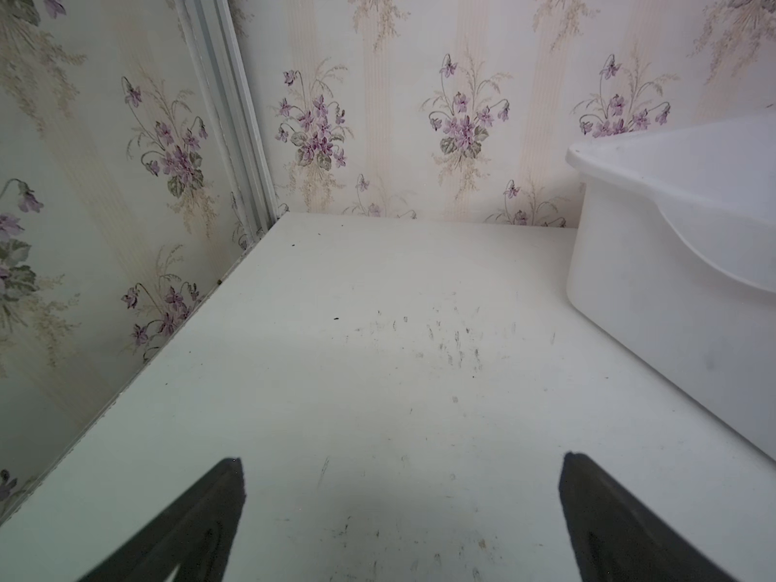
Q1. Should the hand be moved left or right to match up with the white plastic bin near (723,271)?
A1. Right.

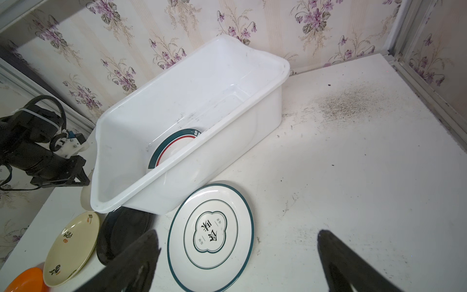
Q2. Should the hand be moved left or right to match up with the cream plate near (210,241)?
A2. Left.

